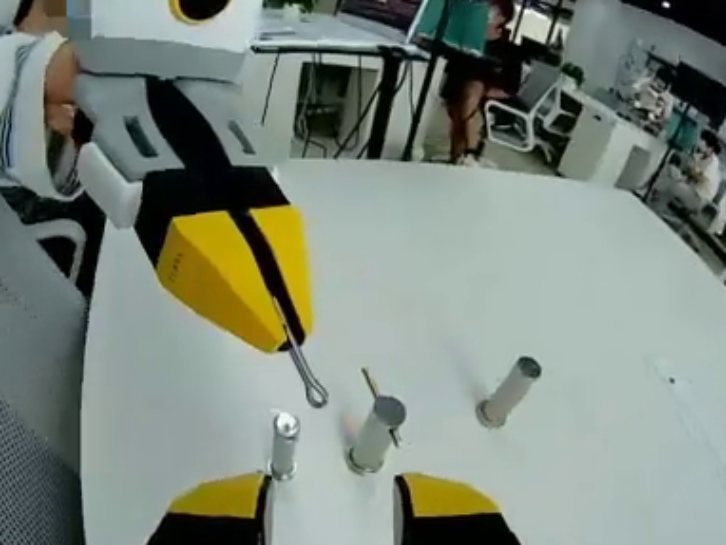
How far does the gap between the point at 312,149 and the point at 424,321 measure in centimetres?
224.7

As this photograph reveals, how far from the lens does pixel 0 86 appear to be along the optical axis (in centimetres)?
13.2

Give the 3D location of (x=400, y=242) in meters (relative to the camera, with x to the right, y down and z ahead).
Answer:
(0.041, -0.034, 0.445)

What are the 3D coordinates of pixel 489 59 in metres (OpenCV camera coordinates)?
(0.630, -1.019, 1.679)

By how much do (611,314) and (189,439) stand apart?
48.1cm

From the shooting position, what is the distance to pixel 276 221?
13.3cm

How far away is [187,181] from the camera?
118 millimetres

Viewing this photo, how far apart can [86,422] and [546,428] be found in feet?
1.136

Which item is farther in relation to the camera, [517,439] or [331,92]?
[331,92]

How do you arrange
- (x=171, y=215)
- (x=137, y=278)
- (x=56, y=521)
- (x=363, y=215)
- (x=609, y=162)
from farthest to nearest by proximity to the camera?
(x=609, y=162)
(x=363, y=215)
(x=137, y=278)
(x=56, y=521)
(x=171, y=215)

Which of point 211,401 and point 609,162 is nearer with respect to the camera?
point 211,401

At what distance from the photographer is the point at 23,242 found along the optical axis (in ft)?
0.753

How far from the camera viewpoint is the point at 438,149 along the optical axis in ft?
7.990

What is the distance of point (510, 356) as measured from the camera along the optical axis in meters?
0.345

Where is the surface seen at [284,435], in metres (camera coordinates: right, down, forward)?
(-0.038, 0.081, 0.185)

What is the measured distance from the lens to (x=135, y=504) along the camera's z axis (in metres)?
0.180

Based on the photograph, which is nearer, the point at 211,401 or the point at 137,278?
the point at 211,401

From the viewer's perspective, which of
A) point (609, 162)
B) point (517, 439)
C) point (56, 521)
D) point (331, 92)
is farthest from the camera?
point (609, 162)

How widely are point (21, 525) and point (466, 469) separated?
29.5 centimetres

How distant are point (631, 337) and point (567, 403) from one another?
185 mm

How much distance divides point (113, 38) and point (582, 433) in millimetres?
402

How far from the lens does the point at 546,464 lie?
0.263 m

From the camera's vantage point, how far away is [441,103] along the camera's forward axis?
2.314 metres
